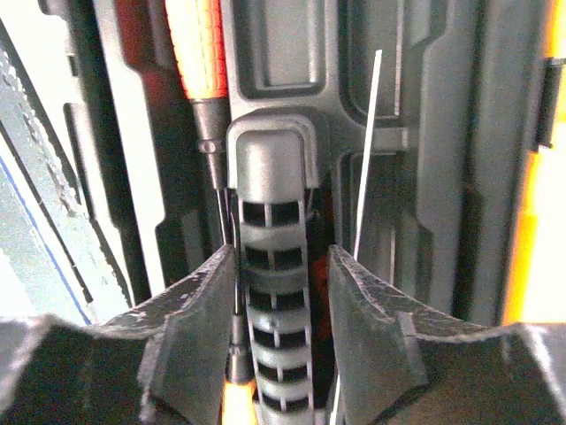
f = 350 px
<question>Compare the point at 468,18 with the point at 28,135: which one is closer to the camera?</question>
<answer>The point at 468,18</answer>
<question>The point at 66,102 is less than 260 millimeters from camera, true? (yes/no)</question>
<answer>Yes</answer>
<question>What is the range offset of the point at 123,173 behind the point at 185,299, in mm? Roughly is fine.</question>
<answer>64 millimeters</answer>
